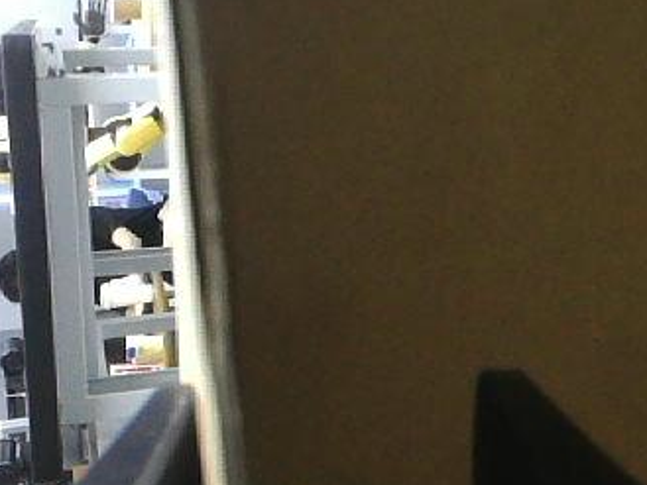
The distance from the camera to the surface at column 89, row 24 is 13.0ft.
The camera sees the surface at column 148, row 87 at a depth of 5.6ft.
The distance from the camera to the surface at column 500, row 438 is 0.3ft.
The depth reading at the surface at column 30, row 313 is 5.7ft.
